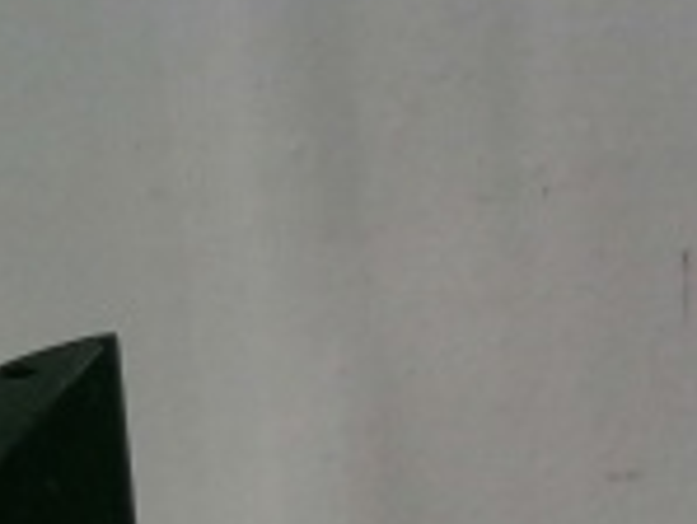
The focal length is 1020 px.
The distance between the lens and the surface at (77, 240) is 18.6 centimetres.
The z-distance from the camera to the surface at (320, 128) is 18.4 centimetres.
The surface at (675, 67) sits 18.4 centimetres from the camera.
Looking through the camera, the surface at (301, 269) is about 18.8 centimetres away.
From the lens, the surface at (512, 460) is about 19.6 centimetres away.
The camera sees the surface at (147, 292) at a depth of 18.8 centimetres.
